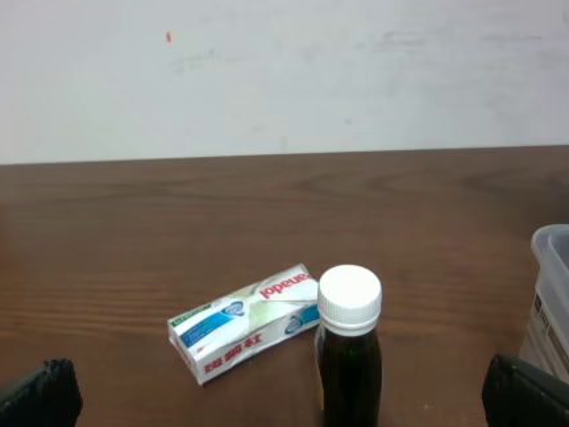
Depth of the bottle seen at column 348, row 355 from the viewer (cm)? Approx. 20.0 centimetres
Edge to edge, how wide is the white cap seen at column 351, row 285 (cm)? Approx. 2.8 centimetres
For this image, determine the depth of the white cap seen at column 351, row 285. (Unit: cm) Approx. 19.7 centimetres
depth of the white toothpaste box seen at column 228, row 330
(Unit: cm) Approx. 28.8 centimetres
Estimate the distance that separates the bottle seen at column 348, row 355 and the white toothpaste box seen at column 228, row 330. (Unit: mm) Approx. 110 millimetres
